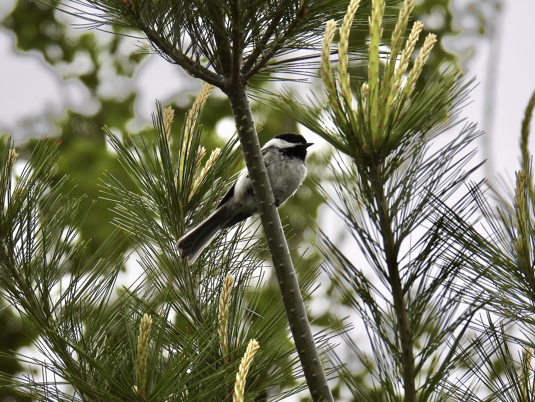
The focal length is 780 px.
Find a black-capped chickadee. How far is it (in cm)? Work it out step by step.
Pixel: (243, 193)
Opposite edges: (181, 255), (310, 143)
Span in the image = sqrt((310 - 181)**2 + (255 - 143)**2) = 171 px
Actual span ~ 12.5 cm
Depth = focal length * actual span / span in the image = 780 * 12.5 / 171 = 57.0 cm
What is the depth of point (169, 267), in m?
0.41
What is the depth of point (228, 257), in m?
0.41
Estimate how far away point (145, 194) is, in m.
0.42
